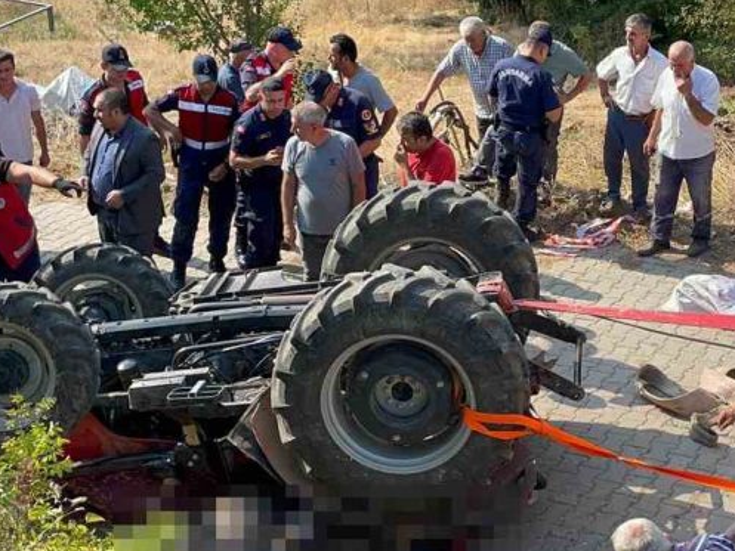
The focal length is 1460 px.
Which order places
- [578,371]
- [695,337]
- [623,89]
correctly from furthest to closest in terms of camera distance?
[623,89], [695,337], [578,371]

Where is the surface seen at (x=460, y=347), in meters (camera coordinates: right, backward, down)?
(0.39, -6.14, 0.31)

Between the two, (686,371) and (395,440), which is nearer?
(395,440)

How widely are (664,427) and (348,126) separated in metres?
3.23

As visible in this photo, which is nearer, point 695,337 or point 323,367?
point 323,367

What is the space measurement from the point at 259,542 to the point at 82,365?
1104 mm

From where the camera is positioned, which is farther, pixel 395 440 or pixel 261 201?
pixel 261 201

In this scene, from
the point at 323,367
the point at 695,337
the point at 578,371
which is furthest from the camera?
the point at 695,337

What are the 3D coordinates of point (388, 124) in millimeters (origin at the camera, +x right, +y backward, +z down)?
(143, -9853, -1013)

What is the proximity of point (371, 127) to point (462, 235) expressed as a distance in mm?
2458

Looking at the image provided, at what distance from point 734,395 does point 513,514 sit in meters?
1.81

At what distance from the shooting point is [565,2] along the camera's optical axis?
57.7 ft

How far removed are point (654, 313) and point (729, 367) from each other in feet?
4.63

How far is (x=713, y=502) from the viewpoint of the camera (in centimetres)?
694

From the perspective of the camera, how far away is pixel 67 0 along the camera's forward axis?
80.3 feet

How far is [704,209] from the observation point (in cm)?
1005

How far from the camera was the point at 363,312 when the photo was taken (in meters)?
6.16

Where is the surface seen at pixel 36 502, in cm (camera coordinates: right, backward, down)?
(-115, -523, 80)

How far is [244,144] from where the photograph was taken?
31.6 ft

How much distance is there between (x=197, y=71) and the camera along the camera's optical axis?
32.9 feet

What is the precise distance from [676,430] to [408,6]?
13941 millimetres

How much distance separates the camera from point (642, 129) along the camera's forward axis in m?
10.6

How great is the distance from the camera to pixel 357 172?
29.0ft
